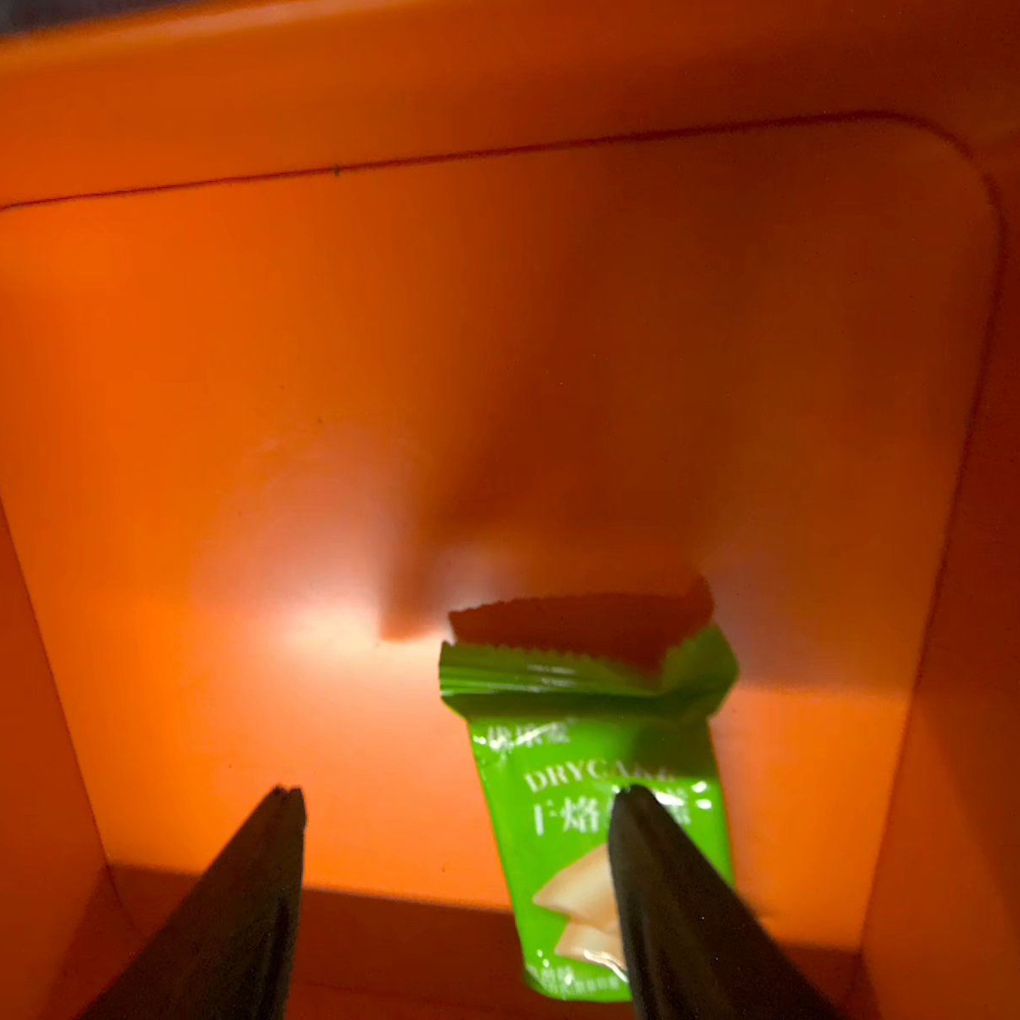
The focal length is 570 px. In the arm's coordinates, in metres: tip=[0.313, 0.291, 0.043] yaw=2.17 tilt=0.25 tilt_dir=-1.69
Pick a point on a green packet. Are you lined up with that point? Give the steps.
Green packet: at (580, 767)
Going straight down, the gripper lands at: (469, 752)
Gap right in the image: about 0.021 m
Gap up in the image: about 0.000 m
Image right, in the arm's axes = (cos(yaw), sin(yaw)) = (cos(2.17), sin(2.17)) = (-0.564, 0.826)
Image up, in the arm's axes = (-sin(yaw), cos(yaw)) = (-0.826, -0.564)
Move = gap right * image right + gap up * image up = 0.021 * (-0.564, 0.826) + 0.000 * (-0.826, -0.564) = (-0.012, 0.017) m
Goal = tip + move = (0.313, 0.291) + (-0.012, 0.017) = (0.301, 0.308) m
Length of the move = sqrt((-0.012)^2 + 0.017^2) = 0.021 m
Lined up (within 0.02 m)? 0.021 >= 0.02, so no
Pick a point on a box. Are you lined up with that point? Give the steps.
Box: at (262, 397)
Going straight down, the gripper lands at: (469, 752)
Gap right in the image: about -0.043 m
Gap up in the image: about 0.062 m
Image right, in the arm's axes = (cos(yaw), sin(yaw)) = (cos(2.17), sin(2.17)) = (-0.564, 0.826)
Image up, in the arm's axes = (-sin(yaw), cos(yaw)) = (-0.826, -0.564)
Move = gap right * image right + gap up * image up = -0.043 * (-0.564, 0.826) + 0.062 * (-0.826, -0.564) = (-0.027, -0.070) m
Goal = tip + move = (0.313, 0.291) + (-0.027, -0.070) = (0.286, 0.221) m
Length of the move = sqrt((-0.027)^2 + (-0.070)^2) = 0.075 m
Lined up (within 0.02 m)? 0.075 >= 0.02, so no
